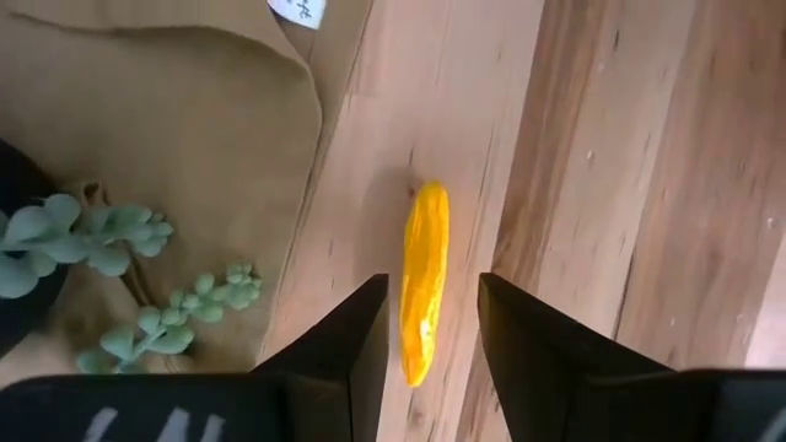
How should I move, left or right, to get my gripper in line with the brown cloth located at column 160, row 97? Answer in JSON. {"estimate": "left"}
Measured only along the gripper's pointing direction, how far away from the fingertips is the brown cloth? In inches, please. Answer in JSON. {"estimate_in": 1.5}
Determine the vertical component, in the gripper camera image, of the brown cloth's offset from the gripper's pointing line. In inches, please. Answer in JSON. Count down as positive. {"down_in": -1.9}
